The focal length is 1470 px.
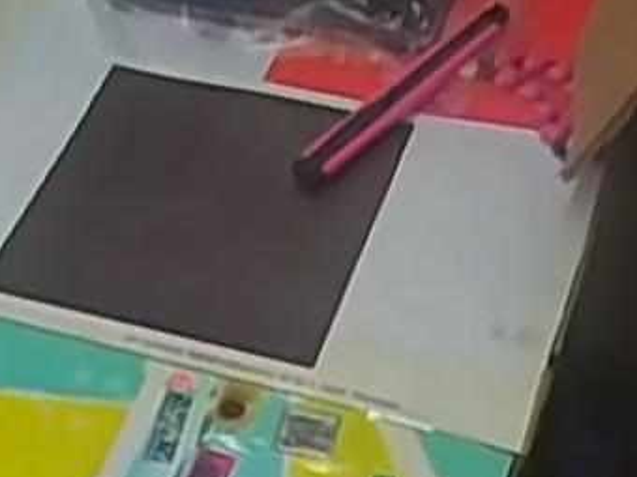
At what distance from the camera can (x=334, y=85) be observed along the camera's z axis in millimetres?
670

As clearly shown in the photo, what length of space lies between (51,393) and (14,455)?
0.089 ft

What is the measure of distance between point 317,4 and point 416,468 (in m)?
0.241

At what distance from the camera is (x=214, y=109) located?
672 mm

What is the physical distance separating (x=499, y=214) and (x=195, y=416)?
0.156 m

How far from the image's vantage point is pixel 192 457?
0.543m

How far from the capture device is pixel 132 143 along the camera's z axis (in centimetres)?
66.3

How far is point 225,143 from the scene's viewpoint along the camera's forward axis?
0.670 meters

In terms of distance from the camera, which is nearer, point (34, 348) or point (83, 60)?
point (34, 348)

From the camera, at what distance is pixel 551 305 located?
573mm

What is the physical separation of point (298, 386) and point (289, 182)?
115 millimetres

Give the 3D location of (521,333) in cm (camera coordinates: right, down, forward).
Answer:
(7.9, 3.7, 57.6)

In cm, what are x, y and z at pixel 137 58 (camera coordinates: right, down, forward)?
(-8.5, -8.5, 68.9)

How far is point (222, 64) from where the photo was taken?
68.2cm

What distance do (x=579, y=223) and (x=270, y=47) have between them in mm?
172

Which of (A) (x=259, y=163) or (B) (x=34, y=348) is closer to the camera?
(B) (x=34, y=348)

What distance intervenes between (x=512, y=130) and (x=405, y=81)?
0.167 ft

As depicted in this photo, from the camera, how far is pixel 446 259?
0.608 meters

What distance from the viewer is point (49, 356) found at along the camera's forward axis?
22.72 inches

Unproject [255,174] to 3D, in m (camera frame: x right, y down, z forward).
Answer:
(-0.028, -0.028, 0.653)
